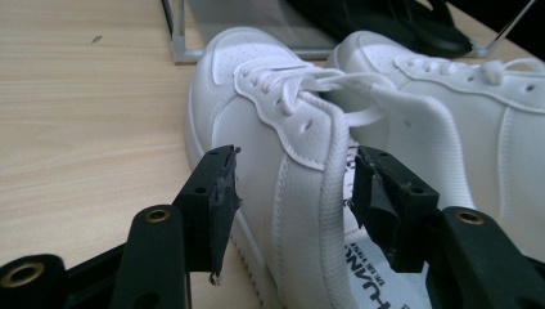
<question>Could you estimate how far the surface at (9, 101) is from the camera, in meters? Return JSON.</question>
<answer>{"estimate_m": 0.208}</answer>
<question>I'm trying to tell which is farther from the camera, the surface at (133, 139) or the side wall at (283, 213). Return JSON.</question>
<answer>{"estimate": "surface at (133, 139)"}</answer>
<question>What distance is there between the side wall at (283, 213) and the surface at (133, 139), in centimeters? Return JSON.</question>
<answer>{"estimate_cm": 15.5}</answer>
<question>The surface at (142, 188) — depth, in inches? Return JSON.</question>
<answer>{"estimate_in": 7.2}</answer>
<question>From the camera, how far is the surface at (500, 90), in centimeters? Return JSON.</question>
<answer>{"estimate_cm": 16.0}</answer>
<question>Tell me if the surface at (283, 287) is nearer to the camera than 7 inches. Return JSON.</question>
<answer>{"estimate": true}</answer>
